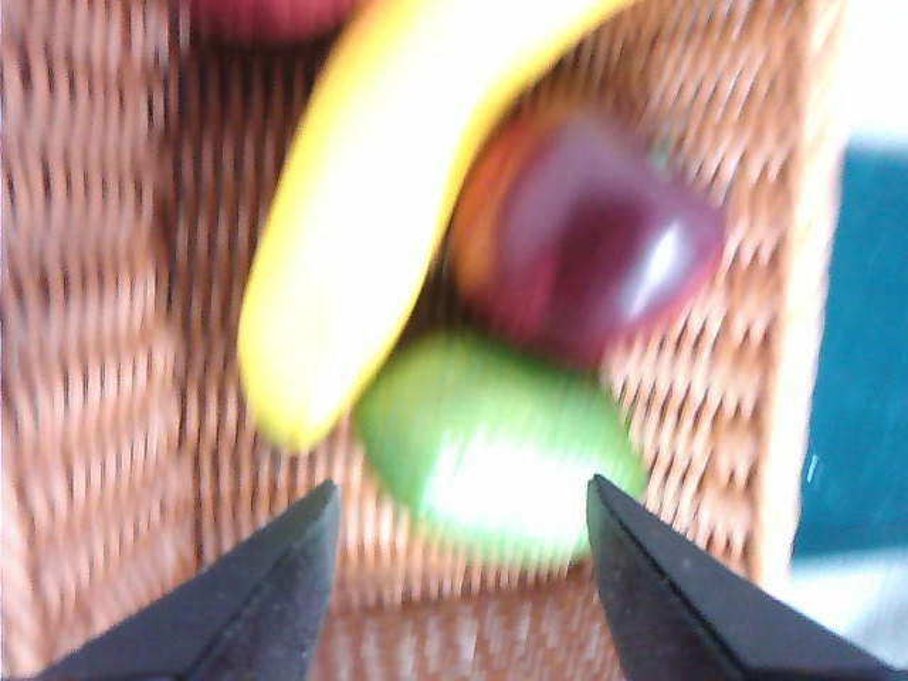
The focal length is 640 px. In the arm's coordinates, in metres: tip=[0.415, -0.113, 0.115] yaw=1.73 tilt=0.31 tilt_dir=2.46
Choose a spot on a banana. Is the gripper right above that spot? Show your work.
Banana: pixel (368, 185)
Going straight down, the gripper lands at: (433, 439)
Offset right in the picture ≈ -0.015 m
Offset up in the picture ≈ 0.060 m
Picture right, in the arm's axes = (cos(yaw), sin(yaw)) = (cos(1.73), sin(1.73)) = (-0.159, 0.987)
Picture up, in the arm's axes = (-sin(yaw), cos(yaw)) = (-0.987, -0.159)
Move = offset right × picture right + offset up × picture up = -0.015 × (-0.159, 0.987) + 0.060 × (-0.987, -0.159) = (-0.057, -0.024) m
Goal = tip + move = (0.415, -0.113) + (-0.057, -0.024) = (0.358, -0.137) m
Distance to move = √((-0.057)² + (-0.024)²) = 0.062 m
Lined up (within 0.02 m)? 0.062 ≥ 0.02, so no
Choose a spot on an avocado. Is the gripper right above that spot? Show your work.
Avocado: pixel (498, 449)
Going straight down, the gripper lands at: (433, 439)
Offset right in the picture ≈ 0.016 m
Offset up in the picture ≈ -0.004 m
Picture right, in the arm's axes = (cos(yaw), sin(yaw)) = (cos(1.73), sin(1.73)) = (-0.159, 0.987)
Picture up, in the arm's axes = (-sin(yaw), cos(yaw)) = (-0.987, -0.159)
Move = offset right × picture right + offset up × picture up = 0.016 × (-0.159, 0.987) + (-0.004) × (-0.987, -0.159) = (0.001, 0.016) m
Goal = tip + move = (0.415, -0.113) + (0.001, 0.016) = (0.416, -0.097) m
Distance to move = √(0.001² + 0.016²) = 0.016 m
Lined up (within 0.02 m)? 0.016 < 0.02, so yes
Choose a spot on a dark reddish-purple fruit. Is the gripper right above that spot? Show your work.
Dark reddish-purple fruit: pixel (596, 234)
Going straight down, the gripper lands at: (433, 439)
Offset right in the picture ≈ 0.033 m
Offset up in the picture ≈ 0.049 m
Picture right, in the arm's axes = (cos(yaw), sin(yaw)) = (cos(1.73), sin(1.73)) = (-0.159, 0.987)
Picture up, in the arm's axes = (-sin(yaw), cos(yaw)) = (-0.987, -0.159)
Move = offset right × picture right + offset up × picture up = 0.033 × (-0.159, 0.987) + 0.049 × (-0.987, -0.159) = (-0.054, 0.025) m
Goal = tip + move = (0.415, -0.113) + (-0.054, 0.025) = (0.361, -0.088) m
Distance to move = √((-0.054)² + 0.025²) = 0.060 m
Lined up (within 0.02 m)? 0.060 ≥ 0.02, so no
